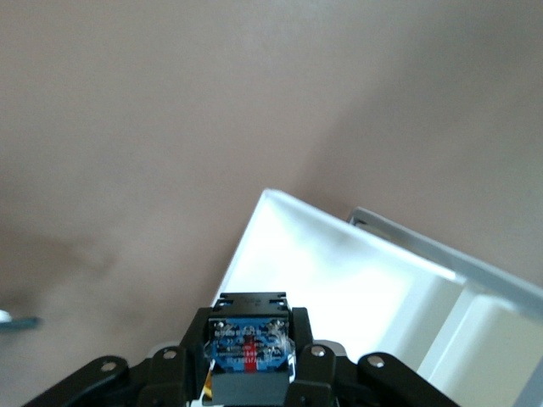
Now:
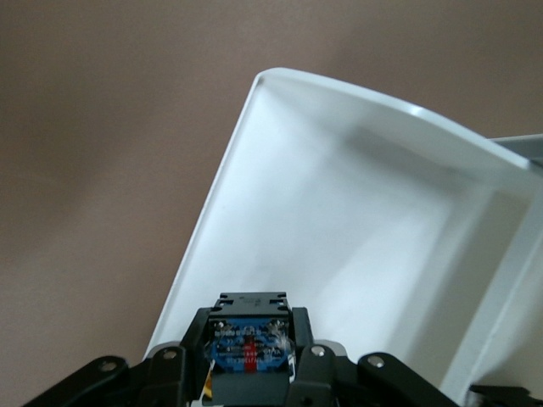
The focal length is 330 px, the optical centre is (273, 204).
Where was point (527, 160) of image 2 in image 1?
[454, 274]
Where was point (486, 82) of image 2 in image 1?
[465, 149]
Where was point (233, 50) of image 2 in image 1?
[247, 124]
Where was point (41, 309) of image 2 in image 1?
[84, 331]
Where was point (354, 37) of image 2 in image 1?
[350, 113]
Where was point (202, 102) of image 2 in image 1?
[220, 166]
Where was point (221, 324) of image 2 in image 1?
moved
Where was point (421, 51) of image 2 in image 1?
[408, 123]
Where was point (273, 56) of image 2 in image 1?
[281, 129]
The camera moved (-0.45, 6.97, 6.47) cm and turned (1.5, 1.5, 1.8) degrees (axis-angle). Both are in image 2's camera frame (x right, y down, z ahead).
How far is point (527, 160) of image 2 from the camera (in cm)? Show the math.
In image 1: (454, 274)
Lens distortion: small
With the camera's turn undone = (454, 274) rotated by (-1.5, -1.5, -1.8) degrees = (446, 276)
Disparity in y = 276 - 160 = 116 px
Pixels from centre = 276 - 204 = 72 px
Depth = (focal length * move down - pixels from centre * move ahead) / disparity = (330 * 6.97 - 72 * 6.47) / 116 = (2300.1 - 465.84) / 116 = 1834.26 / 116 = 15.8 cm
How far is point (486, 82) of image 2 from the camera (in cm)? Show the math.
In image 1: (465, 149)
Lens distortion: small
With the camera's turn undone = (465, 149) rotated by (-1.5, -1.5, -1.8) degrees = (451, 153)
Disparity in y = 153 - 82 = 71 px
Pixels from centre = 153 - 204 = -51 px
Depth = (focal length * move down - pixels from centre * move ahead) / disparity = (330 * 6.97 - (-51) * 6.47) / 71 = (2300.1 - (-329.97)) / 71 = 2630.07 / 71 = 37.0 cm
